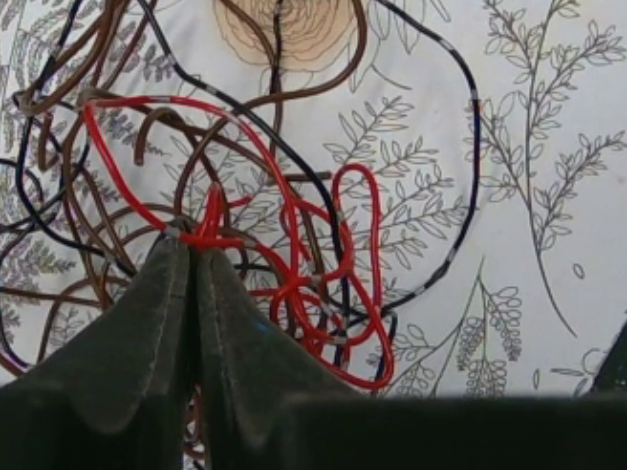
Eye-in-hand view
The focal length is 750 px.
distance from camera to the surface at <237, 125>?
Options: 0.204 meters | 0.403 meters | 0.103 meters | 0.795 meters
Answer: 0.204 meters
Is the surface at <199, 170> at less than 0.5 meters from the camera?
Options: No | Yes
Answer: Yes
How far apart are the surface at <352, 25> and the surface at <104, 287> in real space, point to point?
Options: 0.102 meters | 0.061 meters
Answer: 0.102 meters
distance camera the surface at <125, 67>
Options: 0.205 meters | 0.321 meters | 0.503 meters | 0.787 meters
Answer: 0.205 meters
